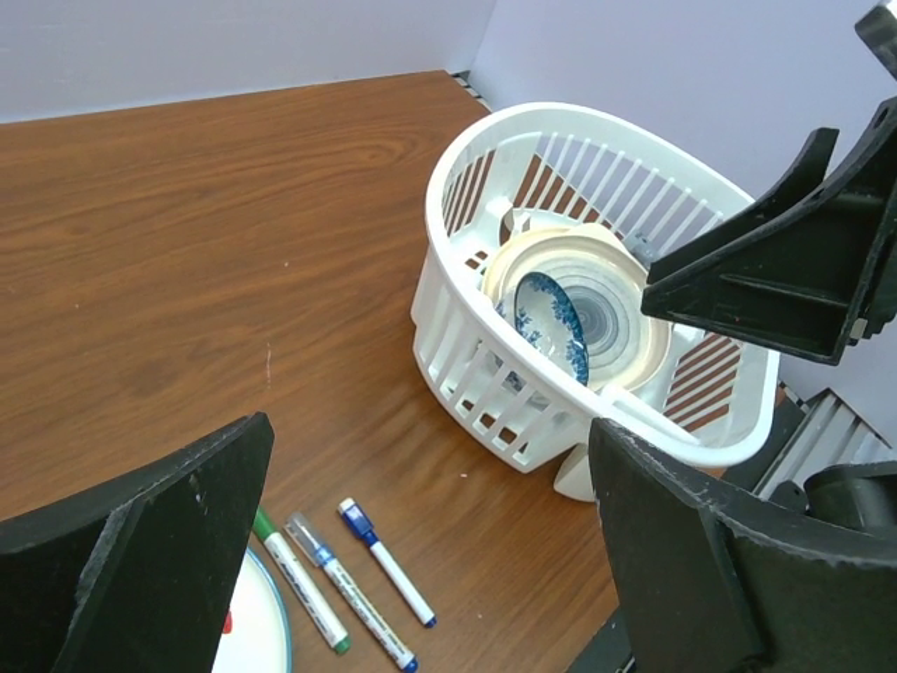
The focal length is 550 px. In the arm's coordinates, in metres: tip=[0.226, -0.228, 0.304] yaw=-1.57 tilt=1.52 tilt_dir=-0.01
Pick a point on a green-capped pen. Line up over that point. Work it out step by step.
Green-capped pen: at (302, 586)
Where the gripper would land: (312, 638)
Gap right in the picture ≈ -0.013 m
Gap up in the picture ≈ 0.030 m
Picture right, in the arm's axes = (cos(yaw), sin(yaw)) = (cos(-1.57), sin(-1.57)) = (0.001, -1.000)
Picture up, in the arm's axes = (-sin(yaw), cos(yaw)) = (1.000, 0.001)
Move = gap right × picture right + gap up × picture up = -0.013 × (0.001, -1.000) + 0.030 × (1.000, 0.001) = (0.030, 0.013) m
Target = tip + move = (0.226, -0.228) + (0.030, 0.013) = (0.256, -0.215) m
Length of the move = √(0.030² + 0.013²) = 0.033 m
Already lined up (within 0.02 m)? 0.033 ≥ 0.02, so no
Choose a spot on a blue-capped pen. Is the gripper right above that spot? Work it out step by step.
Blue-capped pen: at (386, 561)
Where the gripper would land: (312, 638)
Gap right in the picture ≈ 0.045 m
Gap up in the picture ≈ 0.053 m
Picture right, in the arm's axes = (cos(yaw), sin(yaw)) = (cos(-1.57), sin(-1.57)) = (0.001, -1.000)
Picture up, in the arm's axes = (-sin(yaw), cos(yaw)) = (1.000, 0.001)
Move = gap right × picture right + gap up × picture up = 0.045 × (0.001, -1.000) + 0.053 × (1.000, 0.001) = (0.053, -0.045) m
Target = tip + move = (0.226, -0.228) + (0.053, -0.045) = (0.279, -0.273) m
Length of the move = √(0.053² + (-0.045)²) = 0.070 m
Lined up (within 0.02 m)? 0.070 ≥ 0.02, so no
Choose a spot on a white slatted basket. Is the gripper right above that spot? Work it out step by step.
White slatted basket: at (477, 379)
Where the gripper would land: (312, 638)
Gap right in the picture ≈ 0.097 m
Gap up in the picture ≈ 0.185 m
Picture right, in the arm's axes = (cos(yaw), sin(yaw)) = (cos(-1.57), sin(-1.57)) = (0.001, -1.000)
Picture up, in the arm's axes = (-sin(yaw), cos(yaw)) = (1.000, 0.001)
Move = gap right × picture right + gap up × picture up = 0.097 × (0.001, -1.000) + 0.185 × (1.000, 0.001) = (0.185, -0.097) m
Target = tip + move = (0.226, -0.228) + (0.185, -0.097) = (0.411, -0.325) m
Length of the move = √(0.185² + (-0.097)²) = 0.209 m
Lined up (within 0.02 m)? 0.209 ≥ 0.02, so no
